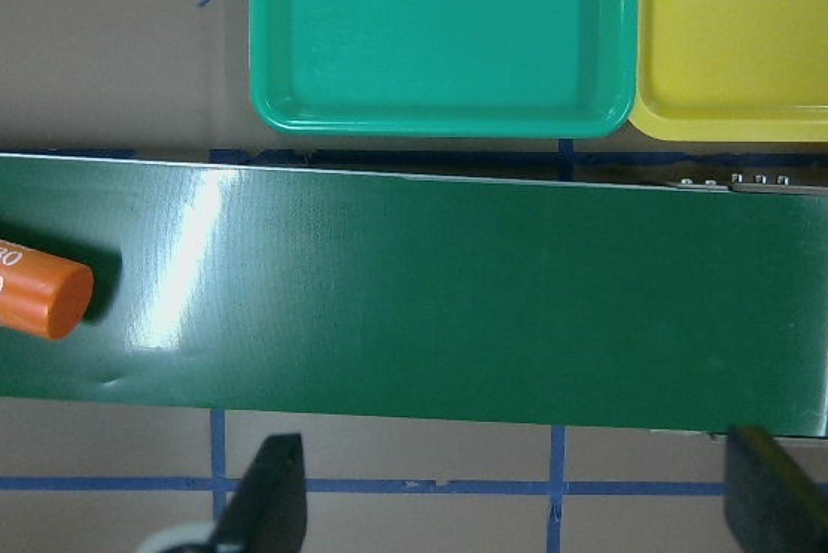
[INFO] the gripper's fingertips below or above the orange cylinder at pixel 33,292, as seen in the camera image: Below
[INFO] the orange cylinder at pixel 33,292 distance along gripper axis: 23.1 cm
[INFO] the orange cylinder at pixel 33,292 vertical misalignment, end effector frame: Down 2.4 cm
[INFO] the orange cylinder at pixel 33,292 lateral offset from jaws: Left 25.5 cm
